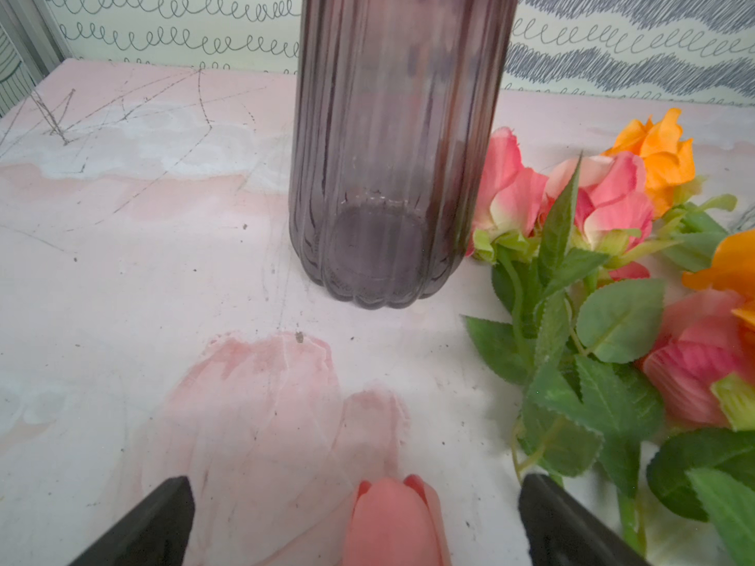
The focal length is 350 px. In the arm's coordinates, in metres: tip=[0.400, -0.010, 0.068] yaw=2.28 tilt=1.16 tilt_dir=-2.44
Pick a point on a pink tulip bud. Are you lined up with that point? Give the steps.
Pink tulip bud: at (396, 545)
Spot straight below the gripper: (353, 517)
Error right in the image: about 0.013 m
Error up in the image: about -0.007 m
Image right, in the arm's axes = (cos(yaw), sin(yaw)) = (cos(2.28), sin(2.28)) = (-0.651, 0.759)
Image up, in the arm's axes = (-sin(yaw), cos(yaw)) = (-0.759, -0.651)
Move = error right * image right + error up * image up = 0.013 * (-0.651, 0.759) + (-0.007) * (-0.759, -0.651) = (-0.003, 0.014) m
Target = tip + move = (0.400, -0.010) + (-0.003, 0.014) = (0.397, 0.004) m
Length of the move = sqrt((-0.003)^2 + 0.014^2) = 0.014 m
Lined up (within 0.02 m)? 0.014 < 0.02, so yes
